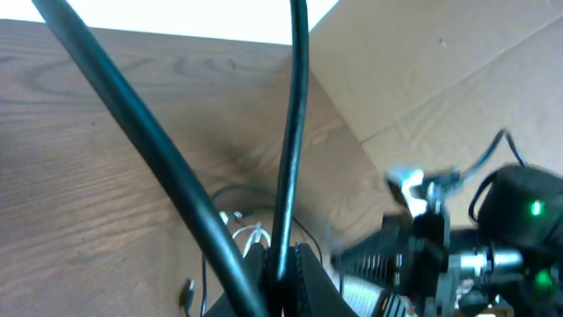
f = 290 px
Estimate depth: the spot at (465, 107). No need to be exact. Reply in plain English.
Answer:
About 78 cm from the camera.
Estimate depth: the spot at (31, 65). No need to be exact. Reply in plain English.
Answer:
About 38 cm from the camera.
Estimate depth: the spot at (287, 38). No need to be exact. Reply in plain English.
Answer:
About 95 cm from the camera.
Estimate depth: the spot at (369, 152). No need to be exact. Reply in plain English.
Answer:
About 96 cm from the camera.
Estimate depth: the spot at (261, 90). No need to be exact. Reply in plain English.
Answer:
About 73 cm from the camera.
